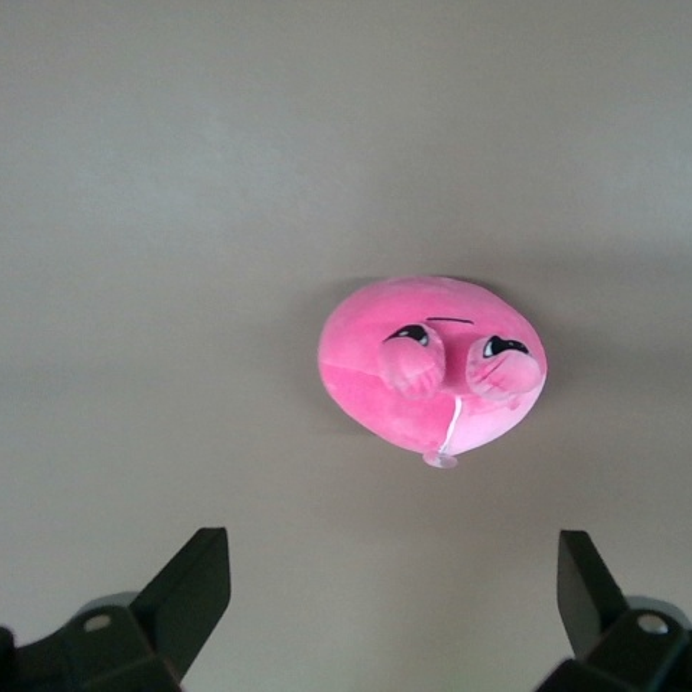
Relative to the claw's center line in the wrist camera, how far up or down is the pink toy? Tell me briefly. Just 4.1 centimetres up.
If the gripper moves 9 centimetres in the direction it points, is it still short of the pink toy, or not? yes
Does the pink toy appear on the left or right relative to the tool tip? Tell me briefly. The answer is right.
